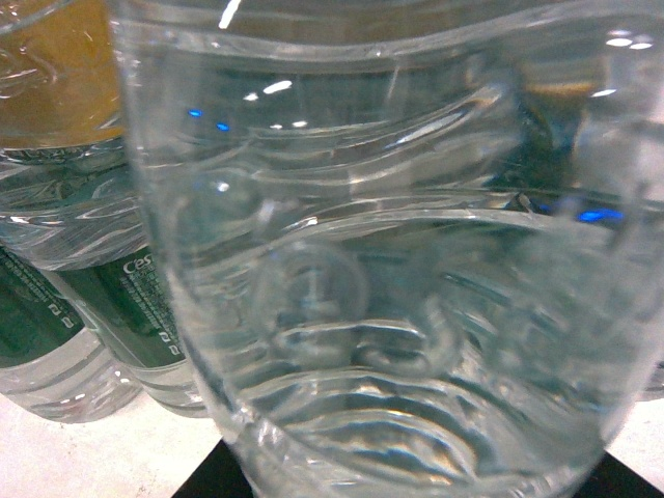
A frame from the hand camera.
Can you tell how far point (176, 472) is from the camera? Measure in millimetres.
Around 188 mm.

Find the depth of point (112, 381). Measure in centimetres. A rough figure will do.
Maybe 20 cm.

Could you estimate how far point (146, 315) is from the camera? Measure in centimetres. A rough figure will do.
Roughly 14 cm from the viewpoint.

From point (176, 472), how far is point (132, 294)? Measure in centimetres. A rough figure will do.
My estimate is 11 cm.

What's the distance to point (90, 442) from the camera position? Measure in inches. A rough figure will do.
8 in, roughly.

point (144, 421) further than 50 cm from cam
No

